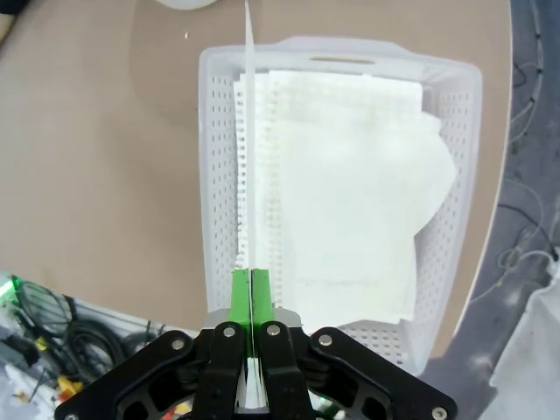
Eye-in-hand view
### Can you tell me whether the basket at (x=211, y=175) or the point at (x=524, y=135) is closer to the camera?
The basket at (x=211, y=175) is nearer the lens.

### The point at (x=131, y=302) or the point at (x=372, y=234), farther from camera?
The point at (x=131, y=302), I'd say.

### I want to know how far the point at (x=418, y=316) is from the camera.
The camera is 12 in from the point at (x=418, y=316).

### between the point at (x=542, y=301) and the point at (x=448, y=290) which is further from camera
The more distant is the point at (x=542, y=301).

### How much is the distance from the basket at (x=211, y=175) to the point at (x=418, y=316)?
10 in or so.

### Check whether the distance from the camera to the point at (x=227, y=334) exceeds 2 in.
Yes

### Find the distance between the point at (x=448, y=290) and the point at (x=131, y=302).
Just about 15 in.

